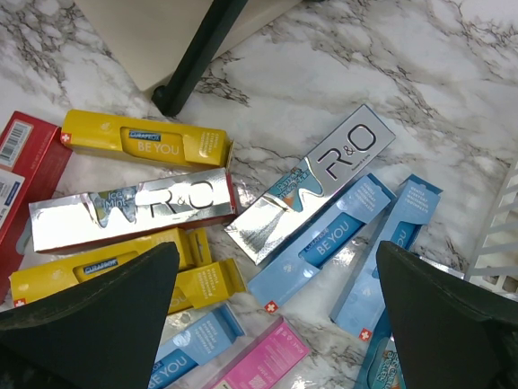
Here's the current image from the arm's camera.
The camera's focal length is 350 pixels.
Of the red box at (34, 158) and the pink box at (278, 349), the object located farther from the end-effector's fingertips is the red box.
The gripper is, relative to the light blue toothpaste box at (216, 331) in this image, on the right.
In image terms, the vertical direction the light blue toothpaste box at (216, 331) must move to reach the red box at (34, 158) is up.
